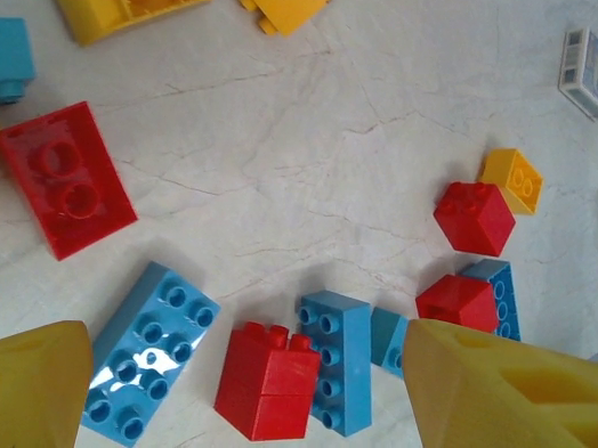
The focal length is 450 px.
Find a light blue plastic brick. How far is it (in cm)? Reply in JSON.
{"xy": [151, 336], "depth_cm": 17.4}
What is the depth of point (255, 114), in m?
0.23
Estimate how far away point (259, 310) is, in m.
0.23
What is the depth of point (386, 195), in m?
0.28
